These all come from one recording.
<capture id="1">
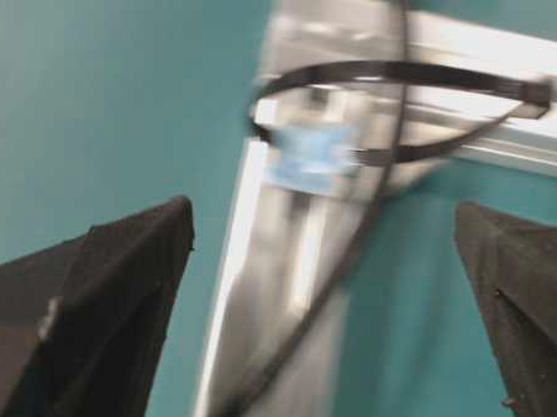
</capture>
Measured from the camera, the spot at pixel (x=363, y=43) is 20.5 cm away.
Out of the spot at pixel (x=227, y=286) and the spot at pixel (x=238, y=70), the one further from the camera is the spot at pixel (x=238, y=70).
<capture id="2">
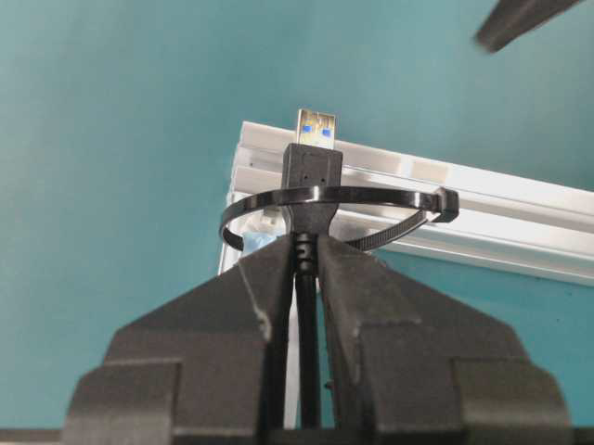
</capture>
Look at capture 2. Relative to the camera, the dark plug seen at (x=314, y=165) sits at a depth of 16.7 cm.
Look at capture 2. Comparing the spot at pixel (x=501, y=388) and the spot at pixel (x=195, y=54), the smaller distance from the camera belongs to the spot at pixel (x=501, y=388).
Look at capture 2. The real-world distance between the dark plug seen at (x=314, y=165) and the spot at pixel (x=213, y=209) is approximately 6.7 cm.
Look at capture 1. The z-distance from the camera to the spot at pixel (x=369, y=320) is 21.6 cm.
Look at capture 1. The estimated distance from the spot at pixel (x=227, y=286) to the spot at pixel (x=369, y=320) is 4.8 cm.
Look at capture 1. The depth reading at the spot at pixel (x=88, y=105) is 21.9 cm.
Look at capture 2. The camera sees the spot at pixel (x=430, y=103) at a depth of 26.0 cm.
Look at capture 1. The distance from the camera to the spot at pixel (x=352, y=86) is 19.9 cm.
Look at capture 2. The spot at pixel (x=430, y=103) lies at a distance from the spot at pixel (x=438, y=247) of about 7.4 cm.
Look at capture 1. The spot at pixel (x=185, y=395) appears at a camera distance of 20.5 cm.
